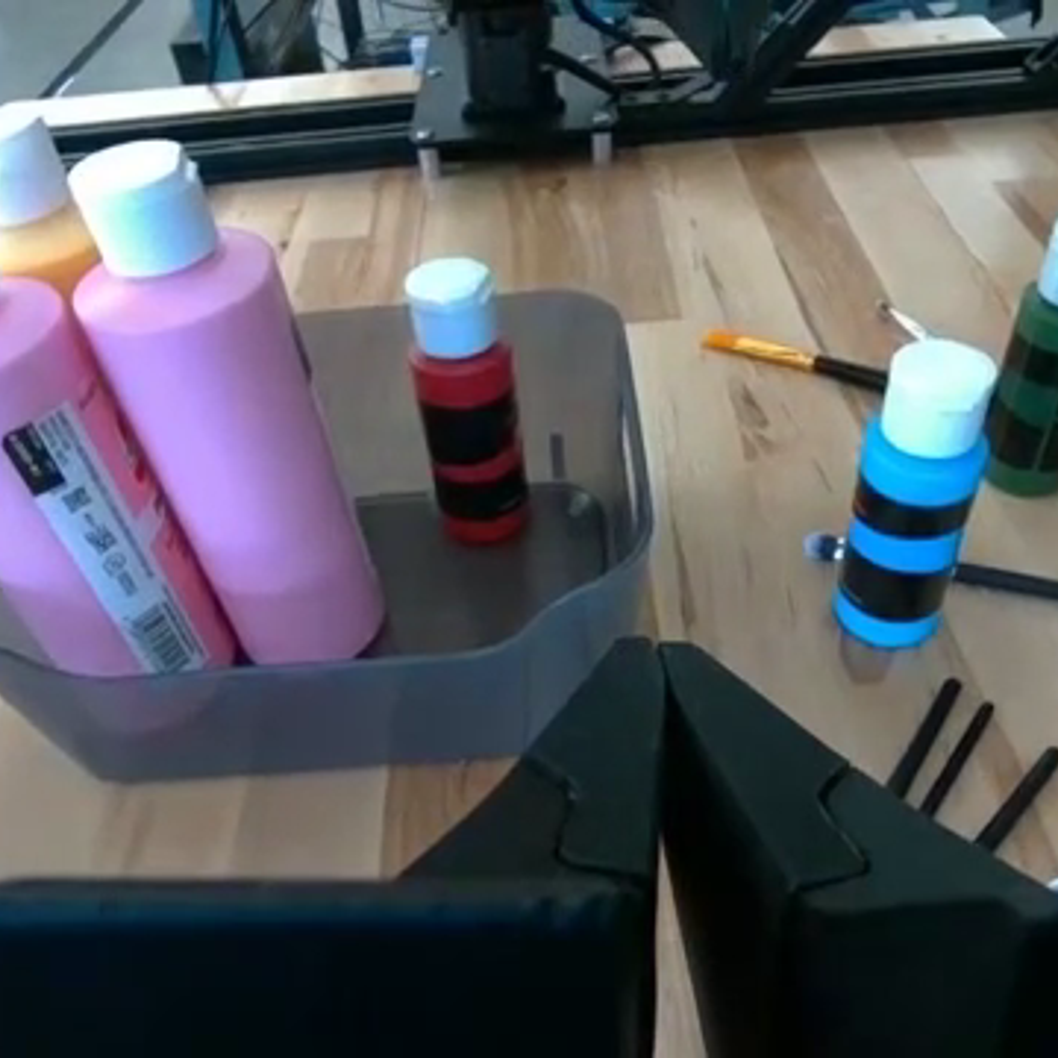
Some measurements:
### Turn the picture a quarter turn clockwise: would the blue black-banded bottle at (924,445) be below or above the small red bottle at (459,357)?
Below.

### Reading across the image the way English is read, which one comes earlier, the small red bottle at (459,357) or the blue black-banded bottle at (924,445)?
The small red bottle.

